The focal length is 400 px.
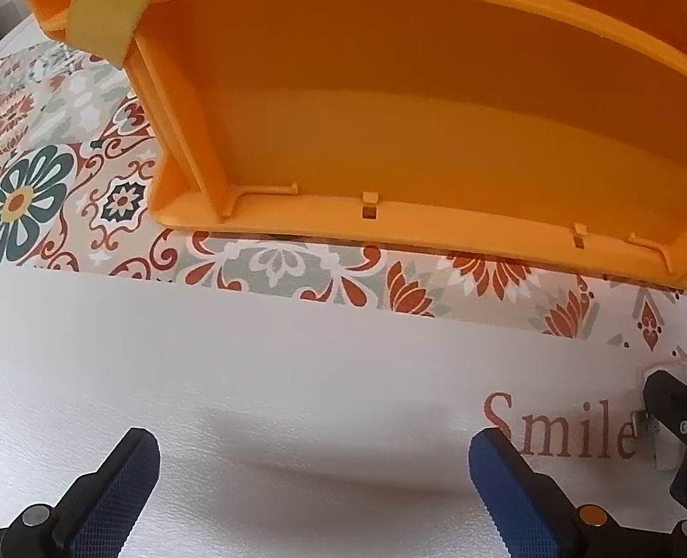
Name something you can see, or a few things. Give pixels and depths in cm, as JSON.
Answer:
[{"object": "orange organizer tray", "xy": [424, 124], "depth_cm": 12.4}]

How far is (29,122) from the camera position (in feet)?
0.770

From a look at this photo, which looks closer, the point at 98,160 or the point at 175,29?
the point at 175,29

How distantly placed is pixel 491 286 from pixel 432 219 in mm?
39

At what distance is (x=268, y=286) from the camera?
16.6 cm

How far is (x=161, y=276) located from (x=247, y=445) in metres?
0.085

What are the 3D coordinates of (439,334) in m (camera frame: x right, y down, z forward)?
(0.038, 0.022, 0.157)

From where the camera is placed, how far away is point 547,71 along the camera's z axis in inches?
3.66

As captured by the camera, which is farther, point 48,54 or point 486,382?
point 48,54

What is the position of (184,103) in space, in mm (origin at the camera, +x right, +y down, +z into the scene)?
(-48, -56, 110)

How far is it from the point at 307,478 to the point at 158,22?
15.2 centimetres

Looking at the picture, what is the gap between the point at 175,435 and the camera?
0.450 feet

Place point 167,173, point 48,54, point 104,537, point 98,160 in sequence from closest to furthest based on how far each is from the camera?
point 104,537
point 167,173
point 98,160
point 48,54

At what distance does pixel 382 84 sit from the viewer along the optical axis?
0.110 meters

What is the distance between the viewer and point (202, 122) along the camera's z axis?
0.125 m

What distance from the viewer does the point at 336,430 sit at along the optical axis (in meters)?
0.140

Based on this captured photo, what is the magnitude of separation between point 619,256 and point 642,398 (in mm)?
66

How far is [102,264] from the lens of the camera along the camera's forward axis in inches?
6.76
